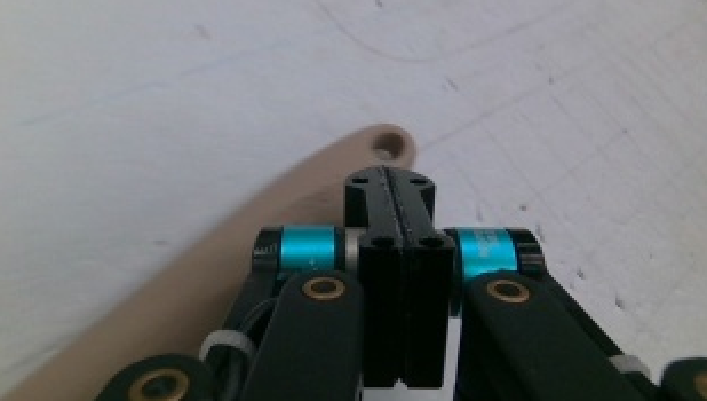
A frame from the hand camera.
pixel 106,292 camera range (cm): 10.2
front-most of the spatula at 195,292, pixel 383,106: spatula at 195,292
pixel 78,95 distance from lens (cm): 12.0
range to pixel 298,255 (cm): 7.7
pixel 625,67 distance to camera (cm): 20.7
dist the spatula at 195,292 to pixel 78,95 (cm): 5.8
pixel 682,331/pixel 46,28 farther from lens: pixel 682,331
